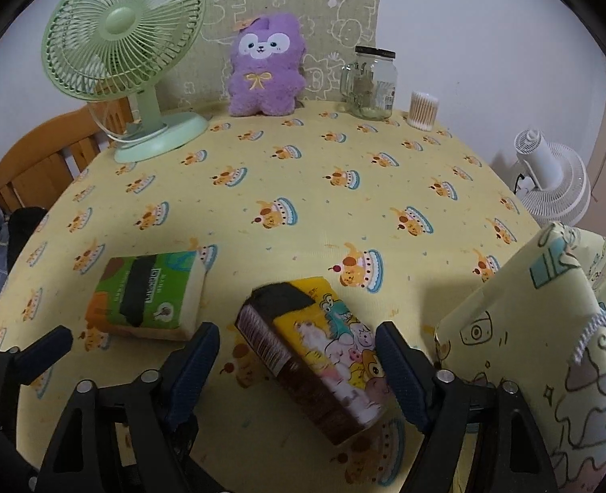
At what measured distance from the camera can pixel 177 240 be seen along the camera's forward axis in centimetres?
18.0

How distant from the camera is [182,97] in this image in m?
0.44

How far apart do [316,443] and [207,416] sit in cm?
5.6

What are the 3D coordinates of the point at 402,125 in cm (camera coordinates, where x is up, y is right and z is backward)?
(23.4, 18.9, -40.7)

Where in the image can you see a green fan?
[126, 65]

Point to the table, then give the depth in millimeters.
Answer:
[299, 177], 244 millimeters

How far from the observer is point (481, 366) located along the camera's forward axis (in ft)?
0.24

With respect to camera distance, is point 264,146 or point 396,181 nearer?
point 396,181

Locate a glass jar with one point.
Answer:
(373,85)

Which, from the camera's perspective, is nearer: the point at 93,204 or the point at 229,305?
the point at 229,305

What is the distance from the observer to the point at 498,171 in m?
0.59

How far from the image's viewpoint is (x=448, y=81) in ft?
1.38

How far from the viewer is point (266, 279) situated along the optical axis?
158 mm

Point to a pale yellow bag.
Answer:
[520, 346]

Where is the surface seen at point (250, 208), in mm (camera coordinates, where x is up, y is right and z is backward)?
(33, -45, -207)

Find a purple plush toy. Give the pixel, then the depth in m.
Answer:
[265,73], 0.340 m

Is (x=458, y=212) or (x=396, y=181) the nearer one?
(x=458, y=212)

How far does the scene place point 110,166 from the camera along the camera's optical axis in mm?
294

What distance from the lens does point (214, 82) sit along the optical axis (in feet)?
1.40

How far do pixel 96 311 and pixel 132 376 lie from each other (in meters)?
0.04

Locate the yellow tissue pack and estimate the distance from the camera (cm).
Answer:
(319,354), 8.9 cm

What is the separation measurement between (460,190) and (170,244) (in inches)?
12.28

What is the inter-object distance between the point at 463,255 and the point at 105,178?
0.44m
